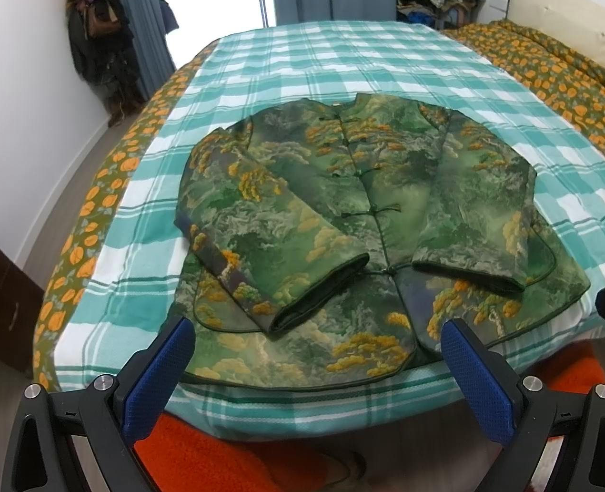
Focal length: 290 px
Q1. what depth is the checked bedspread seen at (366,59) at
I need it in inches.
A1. 34.8 in.

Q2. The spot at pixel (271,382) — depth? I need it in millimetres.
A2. 245 mm.

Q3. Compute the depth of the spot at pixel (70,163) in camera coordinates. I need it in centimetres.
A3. 159.6 cm.

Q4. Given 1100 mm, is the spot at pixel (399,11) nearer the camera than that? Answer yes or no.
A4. No.

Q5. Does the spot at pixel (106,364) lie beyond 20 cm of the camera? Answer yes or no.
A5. Yes.

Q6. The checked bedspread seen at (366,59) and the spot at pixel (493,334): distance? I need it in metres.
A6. 0.992 m.

